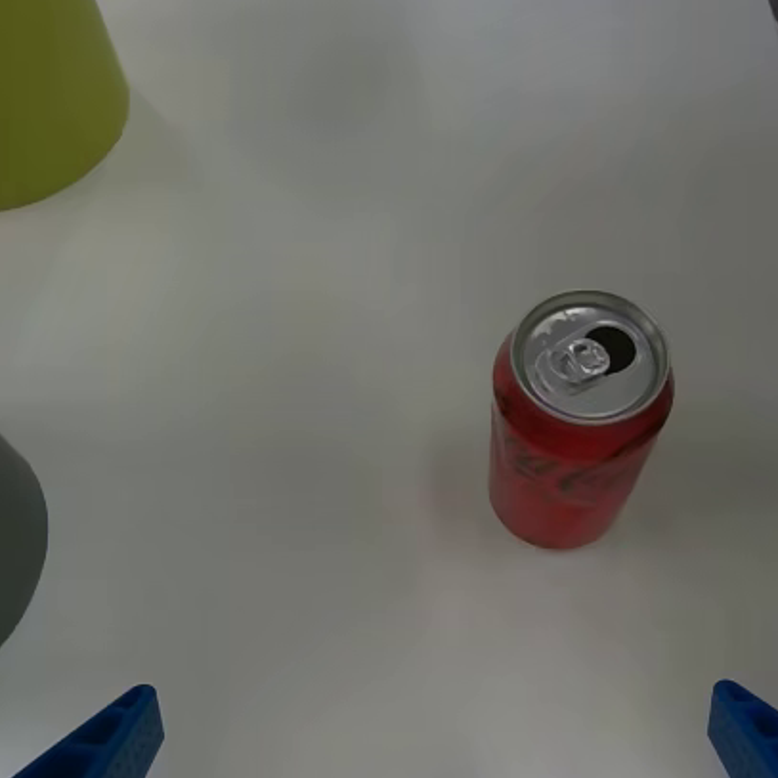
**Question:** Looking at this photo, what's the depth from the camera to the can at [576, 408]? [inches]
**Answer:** 10.0 inches from the camera.

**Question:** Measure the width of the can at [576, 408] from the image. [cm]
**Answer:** 6.0 centimetres wide.

